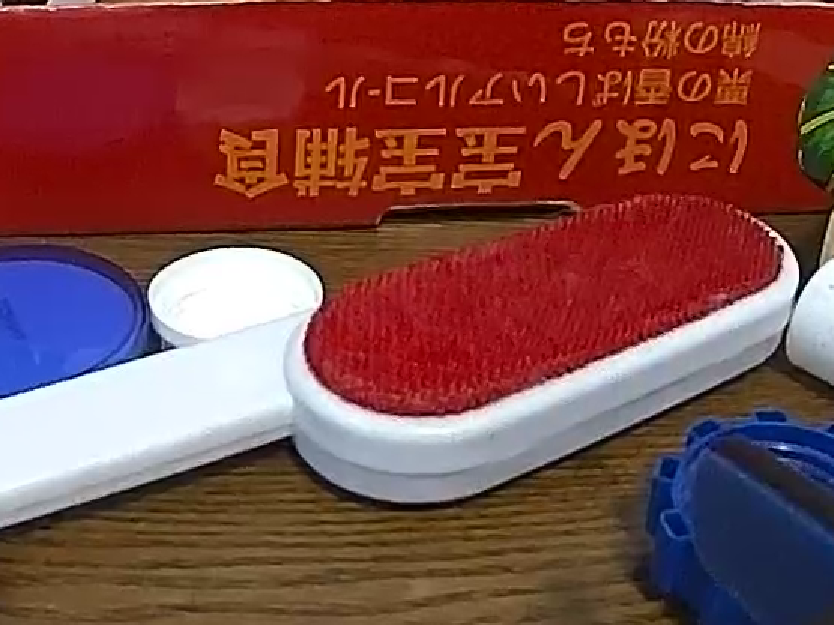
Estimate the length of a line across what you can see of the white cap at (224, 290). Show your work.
Actual size ≈ 4.1 cm
Edges: (149, 309), (311, 269)
Size in pixels = √((311 - 149)² + (309 - 269)²) = 167 px
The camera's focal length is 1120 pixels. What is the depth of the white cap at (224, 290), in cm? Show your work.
Depth = focal length · actual size / size in pixels = 1120 · 4.1 / 167 = 27.5 cm
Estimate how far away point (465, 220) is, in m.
0.33
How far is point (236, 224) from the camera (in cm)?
31.8
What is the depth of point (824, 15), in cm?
29.8
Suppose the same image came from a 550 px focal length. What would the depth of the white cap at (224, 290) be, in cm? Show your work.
Depth = focal length · actual size / size in pixels = 550 · 4.1 / 167 = 13.5 cm
